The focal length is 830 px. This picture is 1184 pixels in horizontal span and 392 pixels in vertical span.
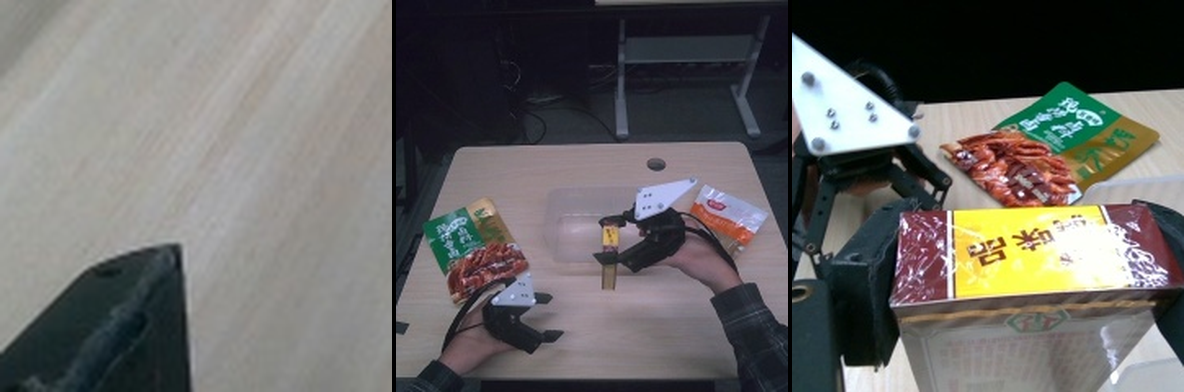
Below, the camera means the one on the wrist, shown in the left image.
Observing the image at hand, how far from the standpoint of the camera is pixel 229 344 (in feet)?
0.446

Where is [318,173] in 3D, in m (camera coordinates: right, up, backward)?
(0.022, 0.004, -0.151)

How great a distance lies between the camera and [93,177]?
158 millimetres

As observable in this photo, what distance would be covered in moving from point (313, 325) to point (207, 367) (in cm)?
1.8

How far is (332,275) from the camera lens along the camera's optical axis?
0.140 metres

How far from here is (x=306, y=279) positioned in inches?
5.52

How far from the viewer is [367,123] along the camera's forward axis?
0.511 ft

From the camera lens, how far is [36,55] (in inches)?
6.90

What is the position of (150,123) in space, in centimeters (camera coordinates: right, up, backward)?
(-0.8, 1.3, -16.3)

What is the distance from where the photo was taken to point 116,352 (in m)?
0.078

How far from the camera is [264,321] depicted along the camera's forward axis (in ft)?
0.450

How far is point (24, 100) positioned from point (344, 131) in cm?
6.1

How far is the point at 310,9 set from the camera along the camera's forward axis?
17.4 cm

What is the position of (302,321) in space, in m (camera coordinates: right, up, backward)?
(0.018, -0.021, -0.136)
